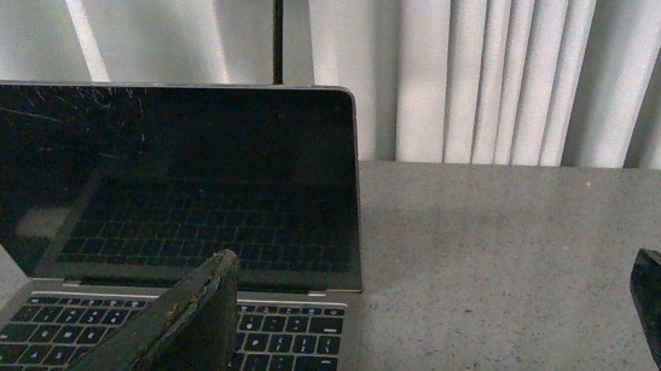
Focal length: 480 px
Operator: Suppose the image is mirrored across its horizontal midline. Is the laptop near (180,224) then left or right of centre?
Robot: left
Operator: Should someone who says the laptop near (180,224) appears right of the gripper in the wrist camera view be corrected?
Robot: yes
